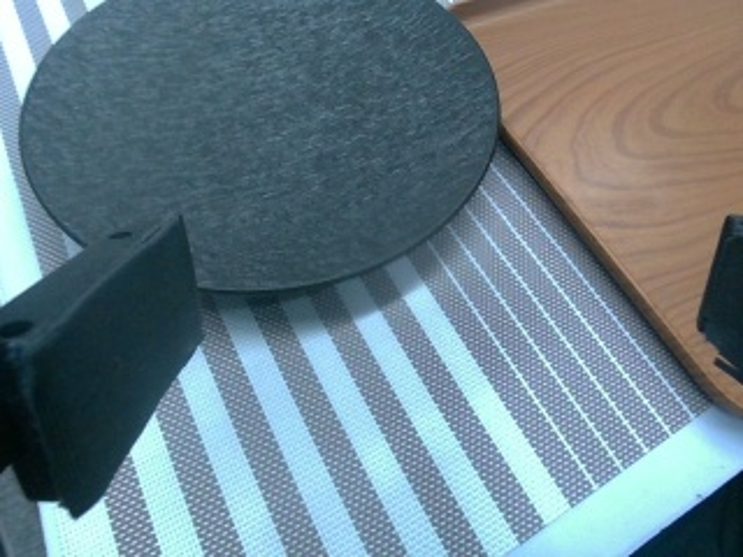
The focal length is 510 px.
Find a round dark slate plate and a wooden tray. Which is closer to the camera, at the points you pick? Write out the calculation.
Round dark slate plate: pixel (286, 119), depth: about 23.9 cm
Wooden tray: pixel (700, 110), depth: about 26.9 cm
Compare the depths: 23.9 < 26.9
Answer: round dark slate plate
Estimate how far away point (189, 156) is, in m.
0.222
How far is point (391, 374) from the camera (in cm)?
19.4
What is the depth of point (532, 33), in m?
0.292
